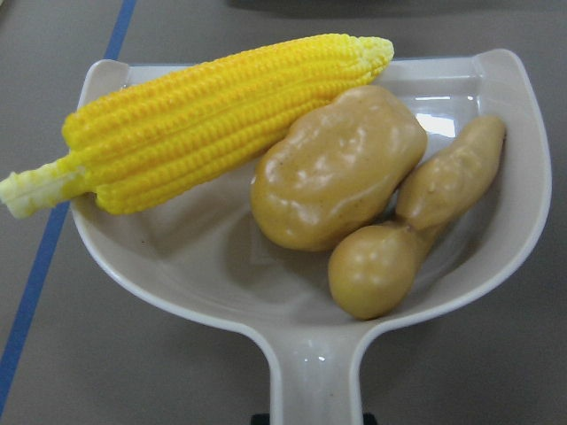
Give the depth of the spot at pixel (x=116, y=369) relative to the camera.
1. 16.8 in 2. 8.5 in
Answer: 2.
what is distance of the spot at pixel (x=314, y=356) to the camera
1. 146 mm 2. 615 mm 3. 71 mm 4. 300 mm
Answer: 1.
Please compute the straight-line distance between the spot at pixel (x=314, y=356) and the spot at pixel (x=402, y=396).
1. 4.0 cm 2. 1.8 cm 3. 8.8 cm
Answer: 3.
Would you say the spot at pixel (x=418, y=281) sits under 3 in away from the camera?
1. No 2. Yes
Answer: 1.
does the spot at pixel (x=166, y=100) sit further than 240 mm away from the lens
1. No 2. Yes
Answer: 1.
